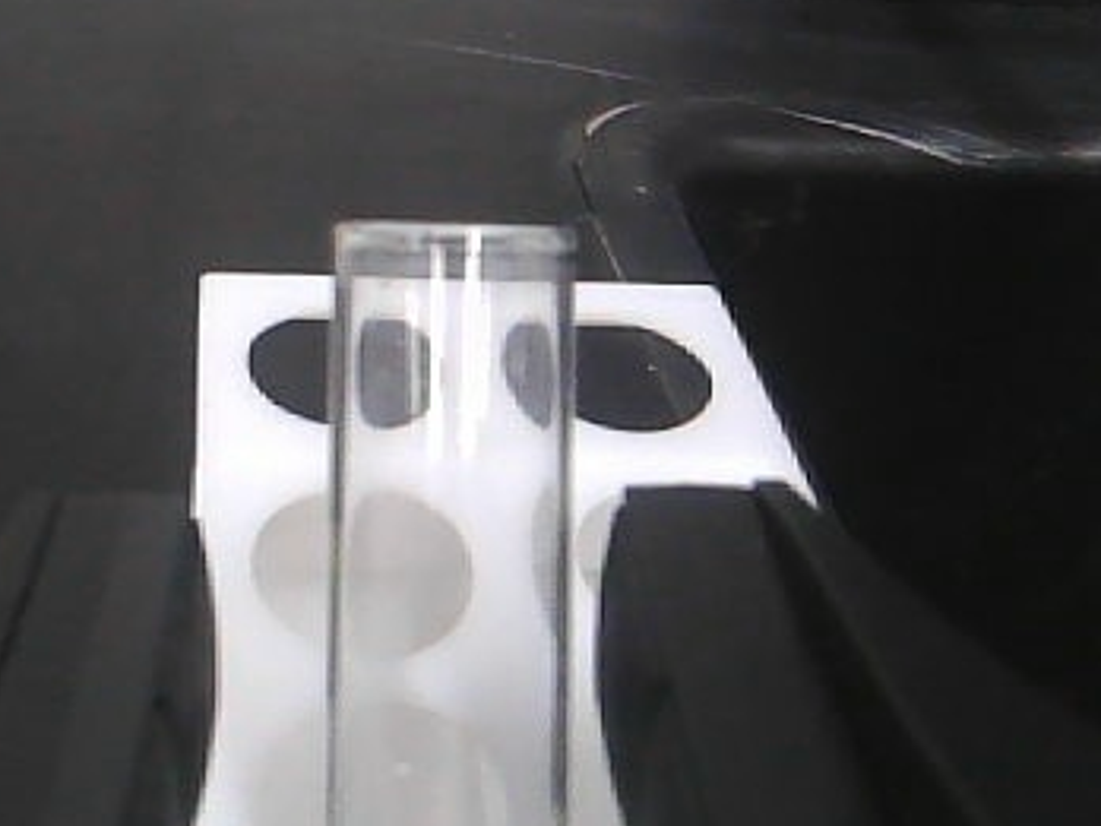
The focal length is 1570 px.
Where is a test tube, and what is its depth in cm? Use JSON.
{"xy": [450, 340], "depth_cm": 11.6}
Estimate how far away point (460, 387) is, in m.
0.12
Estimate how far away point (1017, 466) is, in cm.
54.7
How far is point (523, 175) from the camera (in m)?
0.41
